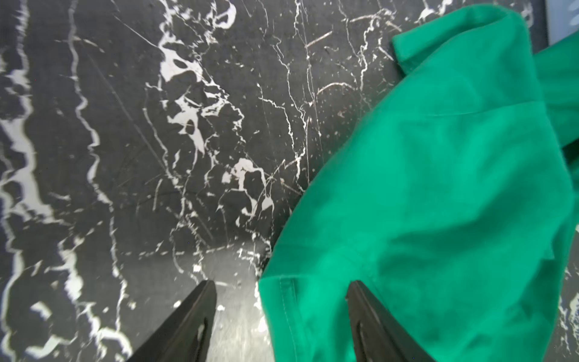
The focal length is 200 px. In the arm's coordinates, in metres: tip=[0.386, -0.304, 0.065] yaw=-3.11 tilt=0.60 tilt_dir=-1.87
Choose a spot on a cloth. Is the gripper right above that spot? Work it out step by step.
Cloth: pixel (437, 213)
Where the gripper would land: (270, 263)
Gap right in the picture ≈ 0.114 m
Gap up in the picture ≈ 0.029 m
Picture right, in the arm's axes = (cos(yaw), sin(yaw)) = (cos(-3.11), sin(-3.11)) = (-1.000, -0.032)
Picture up, in the arm's axes = (-sin(yaw), cos(yaw)) = (0.032, -1.000)
Move = gap right × picture right + gap up × picture up = 0.114 × (-1.000, -0.032) + 0.029 × (0.032, -1.000) = (-0.113, -0.033) m
Goal = tip + move = (0.386, -0.304) + (-0.113, -0.033) = (0.273, -0.337) m
Distance to move = √((-0.113)² + (-0.033)²) = 0.118 m
Lined up (within 0.02 m)? 0.118 ≥ 0.02, so no
